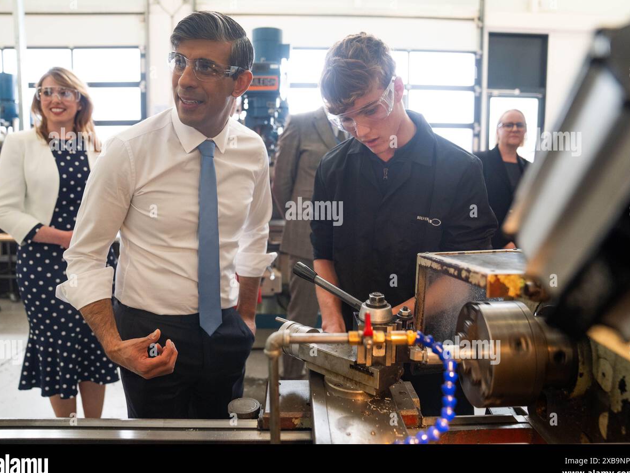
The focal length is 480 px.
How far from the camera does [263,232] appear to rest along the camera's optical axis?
5.00ft

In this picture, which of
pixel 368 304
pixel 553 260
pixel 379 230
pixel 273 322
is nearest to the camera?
pixel 553 260

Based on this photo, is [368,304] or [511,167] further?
[511,167]

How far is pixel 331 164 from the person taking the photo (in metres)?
1.39

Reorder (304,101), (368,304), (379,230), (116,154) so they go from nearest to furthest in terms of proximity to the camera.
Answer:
(368,304) → (116,154) → (379,230) → (304,101)

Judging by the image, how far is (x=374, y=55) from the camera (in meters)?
1.16

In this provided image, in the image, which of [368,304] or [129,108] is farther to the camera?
[129,108]

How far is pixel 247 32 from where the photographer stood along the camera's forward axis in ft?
16.5

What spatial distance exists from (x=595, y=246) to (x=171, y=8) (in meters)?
5.51

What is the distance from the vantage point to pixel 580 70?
38cm

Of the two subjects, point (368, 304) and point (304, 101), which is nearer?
point (368, 304)

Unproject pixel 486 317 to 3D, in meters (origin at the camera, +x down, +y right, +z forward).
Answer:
(0.13, 0.28, 0.78)

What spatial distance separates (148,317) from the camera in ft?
3.85

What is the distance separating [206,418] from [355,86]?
939mm

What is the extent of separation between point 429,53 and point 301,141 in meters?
3.26

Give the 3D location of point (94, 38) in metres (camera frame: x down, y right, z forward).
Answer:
(-2.12, -2.36, 5.11)

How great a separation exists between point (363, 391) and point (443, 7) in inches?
202

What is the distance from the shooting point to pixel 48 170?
1.79 m

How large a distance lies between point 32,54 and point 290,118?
409 cm

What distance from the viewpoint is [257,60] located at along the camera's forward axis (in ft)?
9.98

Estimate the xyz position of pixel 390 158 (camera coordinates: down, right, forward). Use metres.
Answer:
(-0.21, 0.21, 1.31)

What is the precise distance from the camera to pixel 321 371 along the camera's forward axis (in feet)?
3.12

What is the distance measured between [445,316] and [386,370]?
0.23m
